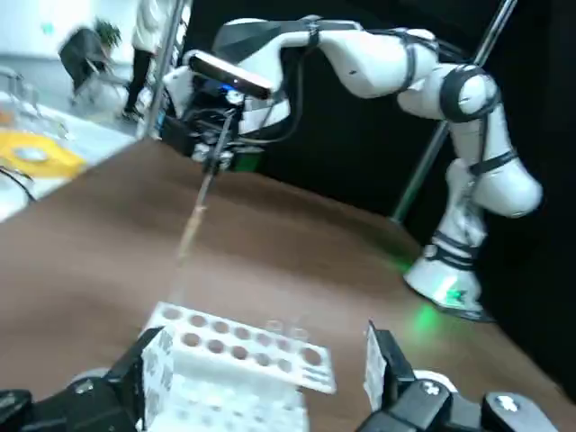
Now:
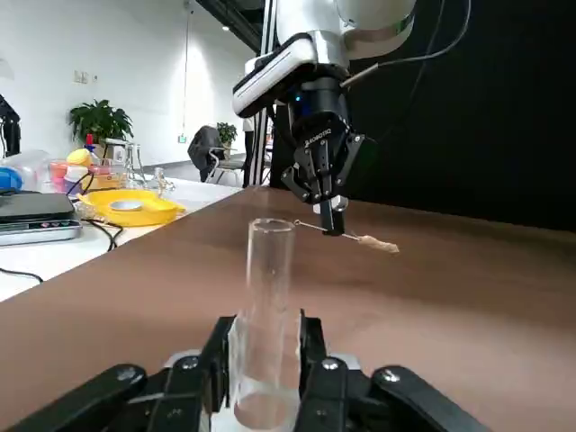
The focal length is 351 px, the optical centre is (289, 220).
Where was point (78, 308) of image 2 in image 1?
[26, 254]
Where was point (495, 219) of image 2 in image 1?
[334, 199]
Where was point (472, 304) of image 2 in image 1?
[288, 267]
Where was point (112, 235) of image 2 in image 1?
[24, 186]
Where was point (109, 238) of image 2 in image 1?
[22, 189]
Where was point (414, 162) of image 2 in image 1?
[286, 145]
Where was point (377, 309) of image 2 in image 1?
[230, 266]
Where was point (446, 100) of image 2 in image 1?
[318, 102]
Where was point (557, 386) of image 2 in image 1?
[309, 312]
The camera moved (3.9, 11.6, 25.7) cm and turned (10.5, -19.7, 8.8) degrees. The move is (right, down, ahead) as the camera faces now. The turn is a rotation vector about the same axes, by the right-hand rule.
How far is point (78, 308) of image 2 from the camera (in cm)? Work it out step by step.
In image 1: (26, 254)
Lens distortion: small
Corrected for the turn = (26, 254) rotated by (-10.5, 19.7, -8.8) degrees = (185, 337)
Disparity in x = 185 − 78 = 107 px
Pixels from centre = 185 − 289 = -104 px
Depth = (focal length × move right − pixels from centre × move ahead) / disparity = (351 × 3.9 − (-104) × 25.7) / 107 = (1368.9 − (-2672.8)) / 107 = 4041.7 / 107 = 37.8 cm
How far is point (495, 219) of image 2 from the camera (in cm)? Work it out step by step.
In image 1: (334, 199)
Lens distortion: small
Corrected for the turn = (334, 199) rotated by (-10.5, 19.7, -8.8) degrees = (469, 248)
Disparity in y = 248 − 219 = 29 px
Pixels from centre = 248 − 220 = 28 px
Depth = (focal length × move down − pixels from centre × move ahead) / disparity = (351 × 11.6 − 28 × 25.7) / 29 = (4071.6 − 719.6) / 29 = 3352 / 29 = 115.6 cm
